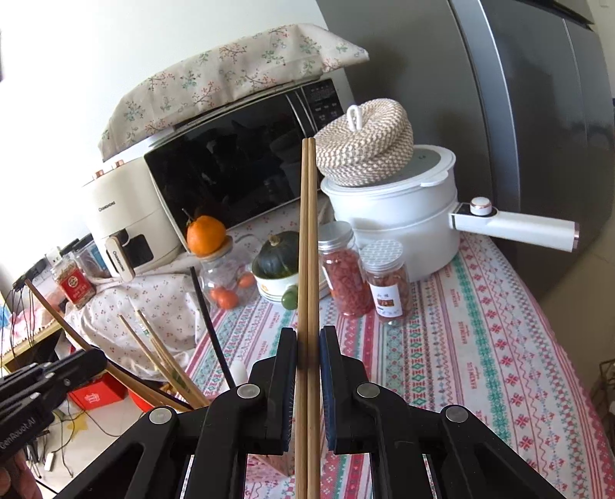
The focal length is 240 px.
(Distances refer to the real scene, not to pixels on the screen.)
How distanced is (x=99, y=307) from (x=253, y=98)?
0.675 m

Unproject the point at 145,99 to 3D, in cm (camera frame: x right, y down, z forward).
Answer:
(-33.5, -32.5, 43.9)

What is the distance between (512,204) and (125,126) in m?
0.796

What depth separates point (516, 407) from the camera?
8.61 inches

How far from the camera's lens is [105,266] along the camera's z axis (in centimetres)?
67.9

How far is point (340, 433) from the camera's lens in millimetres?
65

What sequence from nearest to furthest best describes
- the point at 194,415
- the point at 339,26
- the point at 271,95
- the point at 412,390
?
the point at 194,415 → the point at 412,390 → the point at 271,95 → the point at 339,26

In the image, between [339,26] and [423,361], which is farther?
[339,26]

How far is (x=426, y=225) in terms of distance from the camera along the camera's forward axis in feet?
1.312

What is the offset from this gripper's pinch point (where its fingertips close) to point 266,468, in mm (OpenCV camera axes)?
(-45, 186, 105)

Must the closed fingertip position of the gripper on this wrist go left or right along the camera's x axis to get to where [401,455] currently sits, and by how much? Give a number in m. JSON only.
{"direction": "right", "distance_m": 0.020}

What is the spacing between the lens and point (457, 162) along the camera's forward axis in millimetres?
556

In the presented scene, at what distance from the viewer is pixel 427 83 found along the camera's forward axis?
20.06 inches

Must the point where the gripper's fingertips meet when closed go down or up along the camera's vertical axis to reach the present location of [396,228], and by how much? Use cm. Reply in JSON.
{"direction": "up", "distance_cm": 8.0}

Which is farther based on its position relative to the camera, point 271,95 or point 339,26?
point 339,26

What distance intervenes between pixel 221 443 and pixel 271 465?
0.246m

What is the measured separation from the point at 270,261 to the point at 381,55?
61.4cm

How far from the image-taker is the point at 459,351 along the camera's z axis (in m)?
0.322

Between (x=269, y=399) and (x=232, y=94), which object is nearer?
(x=269, y=399)

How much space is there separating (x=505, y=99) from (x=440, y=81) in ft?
0.565

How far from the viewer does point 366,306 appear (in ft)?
1.461

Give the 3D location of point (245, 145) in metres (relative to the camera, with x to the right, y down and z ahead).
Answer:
(-0.137, -0.246, 0.570)

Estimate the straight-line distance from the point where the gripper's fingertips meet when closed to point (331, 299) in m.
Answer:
0.381

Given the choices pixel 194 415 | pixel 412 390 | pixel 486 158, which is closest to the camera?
pixel 194 415

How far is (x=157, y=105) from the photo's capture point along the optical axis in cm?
45.2

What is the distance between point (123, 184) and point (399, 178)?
0.625 m

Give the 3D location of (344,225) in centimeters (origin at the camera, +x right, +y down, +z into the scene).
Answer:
(5.1, -4.7, 40.1)
